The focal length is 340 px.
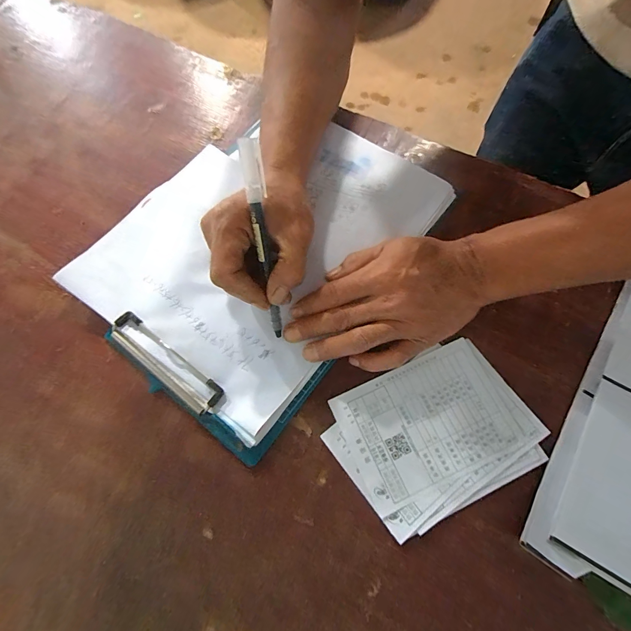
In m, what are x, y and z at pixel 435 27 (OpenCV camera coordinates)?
(0.480, -1.154, 1.362)

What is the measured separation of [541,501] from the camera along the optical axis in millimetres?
249

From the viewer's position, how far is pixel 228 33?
1.433 metres

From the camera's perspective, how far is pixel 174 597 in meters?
0.245

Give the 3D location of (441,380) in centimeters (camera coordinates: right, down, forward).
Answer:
(10.6, 5.4, 28.4)

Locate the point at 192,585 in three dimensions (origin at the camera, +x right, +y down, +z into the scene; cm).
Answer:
(-9.0, 19.7, 24.8)

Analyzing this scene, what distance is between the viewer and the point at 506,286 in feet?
0.860

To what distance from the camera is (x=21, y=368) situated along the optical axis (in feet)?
1.003

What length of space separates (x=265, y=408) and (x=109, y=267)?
193mm

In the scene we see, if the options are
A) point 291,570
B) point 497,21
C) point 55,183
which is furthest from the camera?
point 497,21

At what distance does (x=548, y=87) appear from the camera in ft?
1.417

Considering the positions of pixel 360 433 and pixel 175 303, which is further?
pixel 175 303

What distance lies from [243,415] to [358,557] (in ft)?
0.439

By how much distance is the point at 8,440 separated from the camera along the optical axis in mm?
285

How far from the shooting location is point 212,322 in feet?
0.992

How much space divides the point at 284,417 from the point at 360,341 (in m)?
0.089

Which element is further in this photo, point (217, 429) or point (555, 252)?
point (217, 429)

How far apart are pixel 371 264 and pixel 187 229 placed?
0.186 m

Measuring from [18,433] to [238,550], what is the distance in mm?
210

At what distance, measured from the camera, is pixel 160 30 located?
1475 mm

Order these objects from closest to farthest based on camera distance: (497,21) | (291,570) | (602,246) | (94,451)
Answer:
(602,246) → (291,570) → (94,451) → (497,21)

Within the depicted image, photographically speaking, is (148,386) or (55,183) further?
(55,183)
